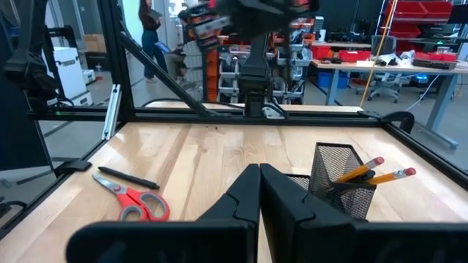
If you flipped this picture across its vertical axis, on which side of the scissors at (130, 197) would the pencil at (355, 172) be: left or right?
left
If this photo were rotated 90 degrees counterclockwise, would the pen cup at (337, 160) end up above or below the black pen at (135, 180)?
above
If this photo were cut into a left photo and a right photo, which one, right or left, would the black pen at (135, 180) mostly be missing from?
right
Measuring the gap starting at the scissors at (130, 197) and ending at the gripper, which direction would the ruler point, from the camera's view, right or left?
right
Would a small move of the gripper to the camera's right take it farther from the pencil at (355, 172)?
no
